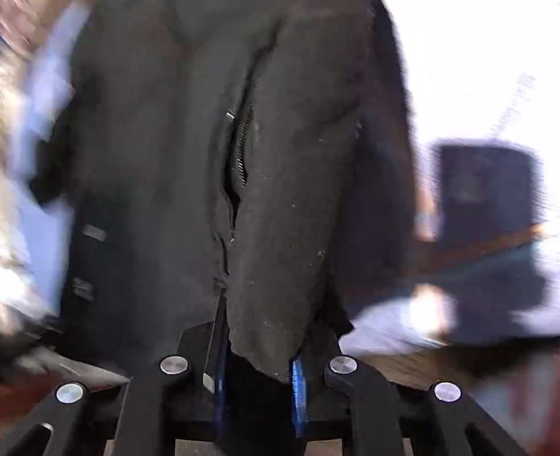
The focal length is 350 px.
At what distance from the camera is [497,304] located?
228 mm

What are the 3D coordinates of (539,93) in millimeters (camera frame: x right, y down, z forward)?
(206, -100, 196)

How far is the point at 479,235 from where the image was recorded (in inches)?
9.20

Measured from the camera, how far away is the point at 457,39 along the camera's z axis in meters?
0.225

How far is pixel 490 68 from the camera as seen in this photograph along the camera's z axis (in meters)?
0.215

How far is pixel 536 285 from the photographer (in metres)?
0.209

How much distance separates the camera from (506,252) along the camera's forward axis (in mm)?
222

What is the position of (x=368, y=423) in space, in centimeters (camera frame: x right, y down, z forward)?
(1.8, 3.8, 5.7)

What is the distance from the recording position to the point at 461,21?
219mm

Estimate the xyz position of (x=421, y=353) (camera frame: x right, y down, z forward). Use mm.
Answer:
(124, 110, 268)

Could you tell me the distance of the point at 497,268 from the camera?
22.7 centimetres

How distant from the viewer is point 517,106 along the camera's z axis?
209 millimetres
